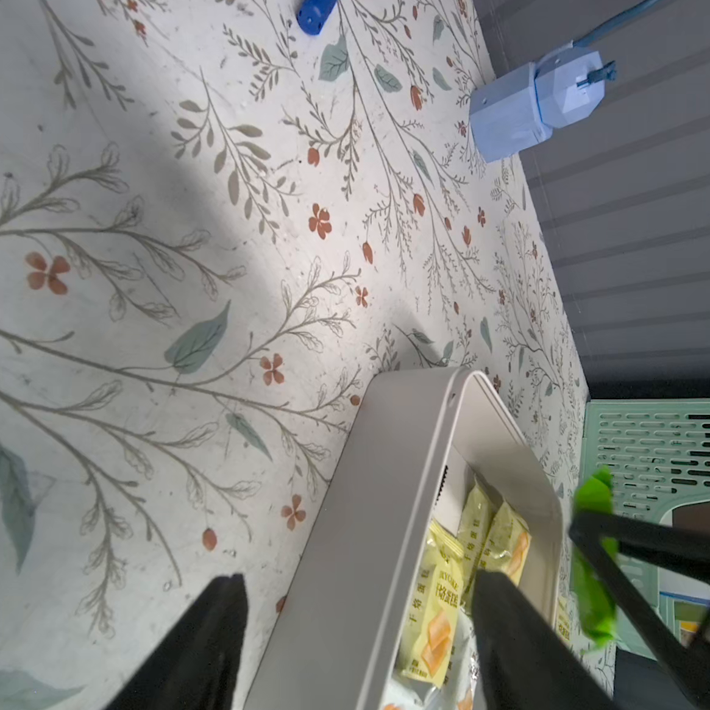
Question: To center the gripper's aim on the pale yellow packet at (429, 627), which vertical direction in the camera picture?
Answer: down

Question: In a straight line, how far is the white storage box at (434, 418) from the fingertips, in cm?
Answer: 10.9

Question: How far forward, along the gripper's axis, is the pale yellow packet at (429, 627) from the tips of the jaws, in cm?
Answer: 8.2

Question: is the pale yellow packet at (429, 627) left of the jaws
Answer: No

